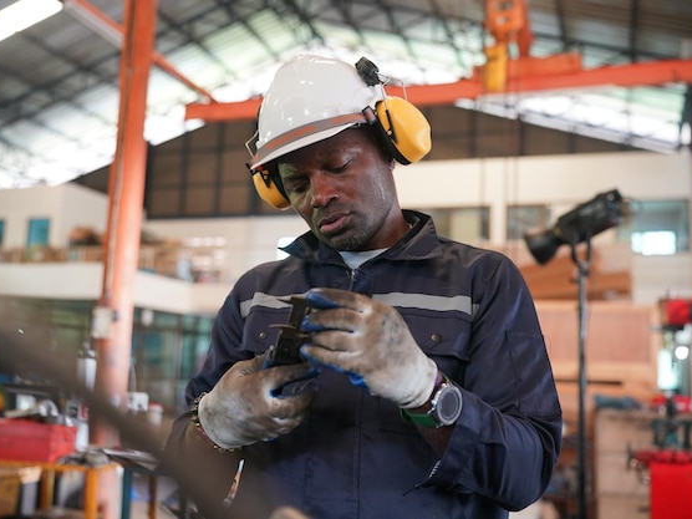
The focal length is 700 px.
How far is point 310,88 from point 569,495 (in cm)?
457

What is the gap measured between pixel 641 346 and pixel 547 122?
11.6 m

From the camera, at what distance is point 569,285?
273 inches

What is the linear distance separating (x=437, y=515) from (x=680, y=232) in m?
14.1

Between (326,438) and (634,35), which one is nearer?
(326,438)

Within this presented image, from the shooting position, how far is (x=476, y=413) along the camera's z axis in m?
1.09

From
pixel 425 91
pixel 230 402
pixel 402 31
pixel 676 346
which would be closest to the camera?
pixel 230 402

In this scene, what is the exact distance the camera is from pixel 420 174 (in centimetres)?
1354

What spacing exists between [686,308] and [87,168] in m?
17.4

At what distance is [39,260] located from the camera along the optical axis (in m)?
12.7

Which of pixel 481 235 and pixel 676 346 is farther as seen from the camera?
pixel 481 235

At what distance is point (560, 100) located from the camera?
1584 cm

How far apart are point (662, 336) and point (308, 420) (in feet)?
31.9

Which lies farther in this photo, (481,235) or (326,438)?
(481,235)

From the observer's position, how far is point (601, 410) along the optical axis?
4.72m

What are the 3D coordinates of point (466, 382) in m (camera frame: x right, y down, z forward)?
(0.21, 0.22, 1.24)

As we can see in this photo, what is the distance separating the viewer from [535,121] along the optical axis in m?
17.1

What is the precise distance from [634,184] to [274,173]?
1305cm

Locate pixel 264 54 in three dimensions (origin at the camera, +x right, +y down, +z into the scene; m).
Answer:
(-2.04, -5.13, 17.56)

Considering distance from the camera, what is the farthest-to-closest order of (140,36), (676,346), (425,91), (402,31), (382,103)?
(402,31) > (425,91) > (140,36) > (676,346) > (382,103)

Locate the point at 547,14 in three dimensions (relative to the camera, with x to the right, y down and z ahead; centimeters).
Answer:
(353, -430, 1241)

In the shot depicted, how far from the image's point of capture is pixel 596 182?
13.2 meters

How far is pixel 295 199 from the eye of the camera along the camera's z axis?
4.72ft
